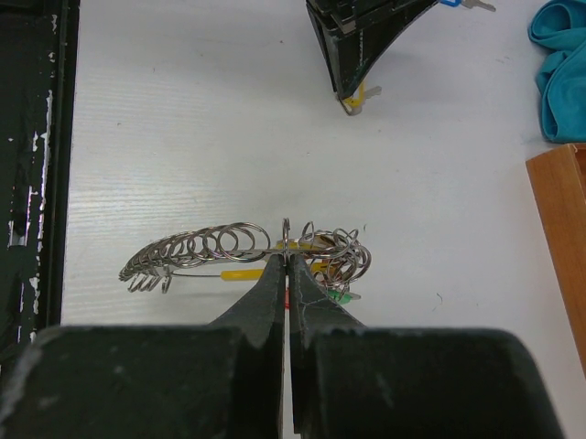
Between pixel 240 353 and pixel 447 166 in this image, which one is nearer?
pixel 240 353

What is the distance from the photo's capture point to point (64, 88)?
279 millimetres

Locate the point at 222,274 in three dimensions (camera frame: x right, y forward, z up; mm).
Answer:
(-54, 279, -42)

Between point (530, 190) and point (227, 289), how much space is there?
0.338m

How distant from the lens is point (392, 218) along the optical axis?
33.0 cm

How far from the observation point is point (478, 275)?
341 millimetres

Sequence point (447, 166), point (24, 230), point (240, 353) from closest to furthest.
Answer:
point (240, 353), point (24, 230), point (447, 166)

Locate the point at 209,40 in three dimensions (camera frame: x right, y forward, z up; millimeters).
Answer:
(-76, 322, 164)

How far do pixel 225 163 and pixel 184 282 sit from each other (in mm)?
103

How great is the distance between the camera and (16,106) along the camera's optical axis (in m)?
0.265

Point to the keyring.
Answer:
(206, 250)

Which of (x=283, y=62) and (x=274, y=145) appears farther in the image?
(x=283, y=62)

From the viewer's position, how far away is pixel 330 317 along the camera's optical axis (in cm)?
8.2

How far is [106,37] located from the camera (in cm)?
29.8

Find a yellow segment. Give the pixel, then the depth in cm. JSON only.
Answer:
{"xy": [243, 273], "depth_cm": 28.3}

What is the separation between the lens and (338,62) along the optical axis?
11.45 inches

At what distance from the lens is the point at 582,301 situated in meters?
0.343

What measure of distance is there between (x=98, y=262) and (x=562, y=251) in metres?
0.426

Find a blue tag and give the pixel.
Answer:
(449,3)

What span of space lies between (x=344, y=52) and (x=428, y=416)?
0.296m
